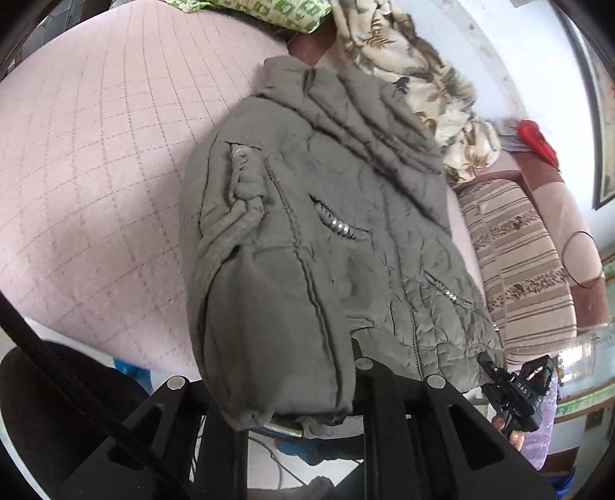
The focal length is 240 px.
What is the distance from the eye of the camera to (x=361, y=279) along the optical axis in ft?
0.788

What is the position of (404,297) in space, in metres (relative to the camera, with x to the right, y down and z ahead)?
(0.130, 0.054, 0.291)

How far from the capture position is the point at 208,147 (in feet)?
0.545

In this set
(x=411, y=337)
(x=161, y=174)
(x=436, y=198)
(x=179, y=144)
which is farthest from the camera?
(x=436, y=198)

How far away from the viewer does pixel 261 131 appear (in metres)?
0.221

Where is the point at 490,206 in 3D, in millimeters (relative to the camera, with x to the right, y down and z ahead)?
(757, -206, 741)

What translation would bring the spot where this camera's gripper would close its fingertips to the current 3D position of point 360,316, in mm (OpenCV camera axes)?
(53, 23, 88)

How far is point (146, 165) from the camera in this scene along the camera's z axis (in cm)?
17.1

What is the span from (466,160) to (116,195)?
3.366 ft

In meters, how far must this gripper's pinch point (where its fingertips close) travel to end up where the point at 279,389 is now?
0.072

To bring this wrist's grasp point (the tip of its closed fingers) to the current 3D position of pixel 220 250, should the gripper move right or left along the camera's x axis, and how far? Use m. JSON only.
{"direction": "left", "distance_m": 0.035}

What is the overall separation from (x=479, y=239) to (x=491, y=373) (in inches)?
26.20

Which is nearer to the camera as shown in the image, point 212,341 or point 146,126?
point 212,341

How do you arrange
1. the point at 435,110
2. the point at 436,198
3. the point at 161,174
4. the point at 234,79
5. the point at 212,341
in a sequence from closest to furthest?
the point at 212,341 → the point at 161,174 → the point at 234,79 → the point at 436,198 → the point at 435,110

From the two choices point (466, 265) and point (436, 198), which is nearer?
point (436, 198)

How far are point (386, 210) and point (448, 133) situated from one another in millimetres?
580

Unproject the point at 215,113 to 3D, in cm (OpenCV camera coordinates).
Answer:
(-11.5, -18.2, 24.4)

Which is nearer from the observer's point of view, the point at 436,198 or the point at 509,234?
the point at 436,198

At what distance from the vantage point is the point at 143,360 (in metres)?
0.137

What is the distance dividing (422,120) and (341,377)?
31.58 inches

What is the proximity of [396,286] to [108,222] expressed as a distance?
31.8cm

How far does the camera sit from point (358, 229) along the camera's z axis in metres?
0.282

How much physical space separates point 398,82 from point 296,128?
52.3 centimetres

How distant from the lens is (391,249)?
0.312 m

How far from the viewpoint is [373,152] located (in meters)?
0.346

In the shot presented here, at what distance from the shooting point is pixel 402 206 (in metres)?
0.385

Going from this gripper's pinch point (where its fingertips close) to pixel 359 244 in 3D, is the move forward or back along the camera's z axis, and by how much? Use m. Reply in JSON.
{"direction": "forward", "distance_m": 0.142}
